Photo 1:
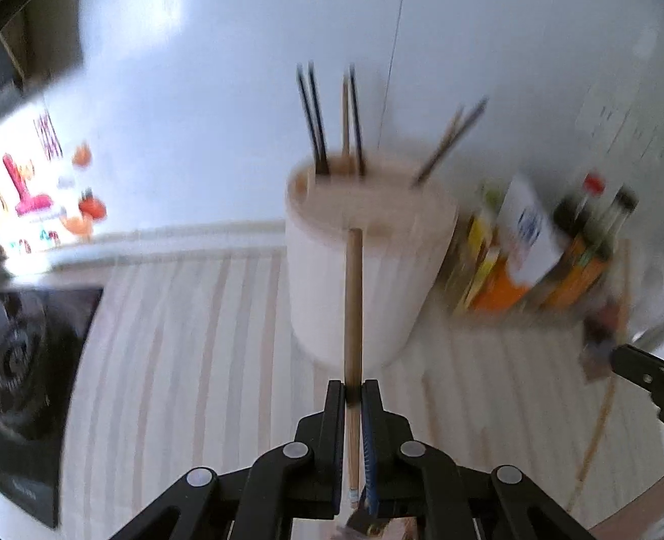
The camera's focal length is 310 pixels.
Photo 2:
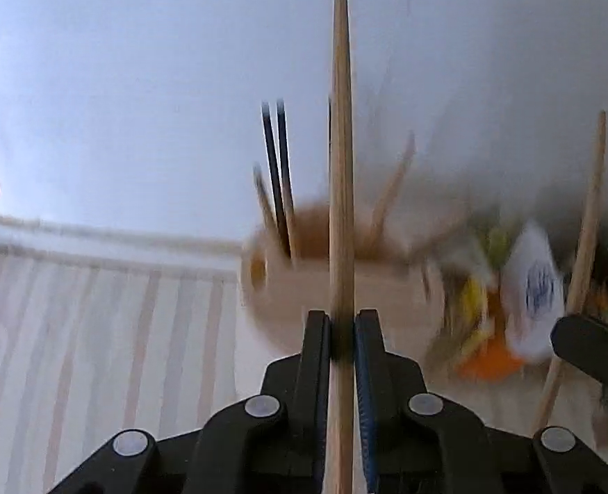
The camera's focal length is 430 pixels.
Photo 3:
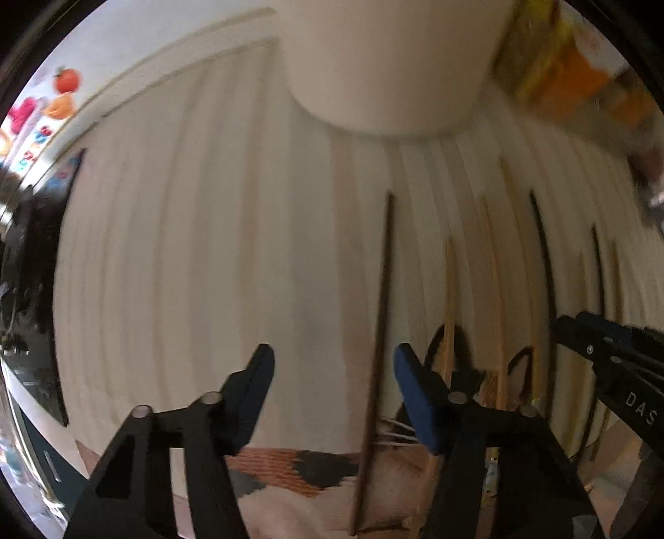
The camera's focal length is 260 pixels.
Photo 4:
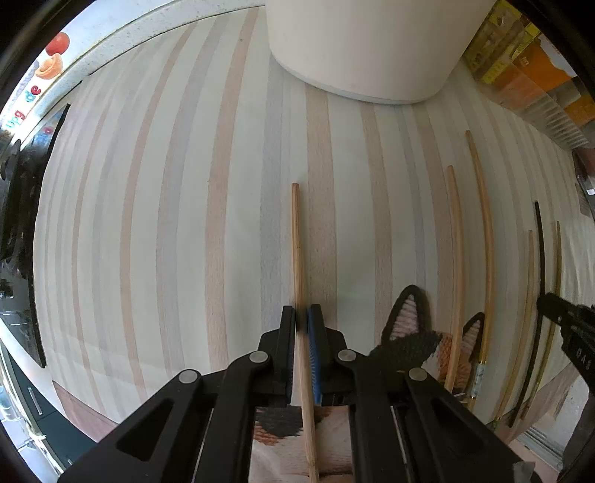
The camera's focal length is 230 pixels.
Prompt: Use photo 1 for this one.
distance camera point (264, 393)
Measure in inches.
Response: 12.6

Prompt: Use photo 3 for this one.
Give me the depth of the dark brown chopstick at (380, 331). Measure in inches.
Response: 4.9

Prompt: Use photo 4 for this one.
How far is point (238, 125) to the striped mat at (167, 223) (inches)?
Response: 2.9

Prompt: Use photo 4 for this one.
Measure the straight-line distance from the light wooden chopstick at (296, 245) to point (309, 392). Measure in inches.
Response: 3.2

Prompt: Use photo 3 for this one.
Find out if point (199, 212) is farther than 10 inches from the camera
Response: No.

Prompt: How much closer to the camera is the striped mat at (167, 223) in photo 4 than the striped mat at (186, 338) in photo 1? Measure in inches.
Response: 9.4

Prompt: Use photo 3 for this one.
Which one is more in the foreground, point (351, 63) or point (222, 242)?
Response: point (351, 63)

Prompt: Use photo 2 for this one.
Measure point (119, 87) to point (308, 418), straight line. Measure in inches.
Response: 12.0

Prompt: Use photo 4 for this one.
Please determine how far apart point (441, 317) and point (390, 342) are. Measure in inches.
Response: 1.4

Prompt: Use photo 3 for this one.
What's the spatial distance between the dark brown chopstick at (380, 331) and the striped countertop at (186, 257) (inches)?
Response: 4.9

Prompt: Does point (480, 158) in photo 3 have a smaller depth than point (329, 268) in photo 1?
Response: Yes.

